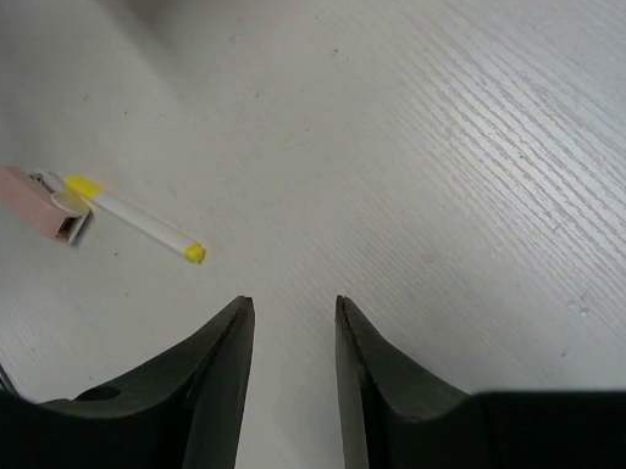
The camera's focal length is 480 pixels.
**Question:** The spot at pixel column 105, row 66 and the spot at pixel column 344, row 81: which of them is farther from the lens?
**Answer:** The spot at pixel column 105, row 66.

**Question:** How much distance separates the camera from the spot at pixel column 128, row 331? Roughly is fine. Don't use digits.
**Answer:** Three hundred twenty-two millimetres.

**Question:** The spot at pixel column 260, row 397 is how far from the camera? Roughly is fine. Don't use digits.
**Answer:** Two hundred eighty-three millimetres.

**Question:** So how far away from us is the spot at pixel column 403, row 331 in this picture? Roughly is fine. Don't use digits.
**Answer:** Two hundred fifty-three millimetres.

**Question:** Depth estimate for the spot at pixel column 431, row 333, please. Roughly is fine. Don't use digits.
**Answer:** Two hundred forty-eight millimetres.

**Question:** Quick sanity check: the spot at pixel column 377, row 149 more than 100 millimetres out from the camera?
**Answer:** Yes.

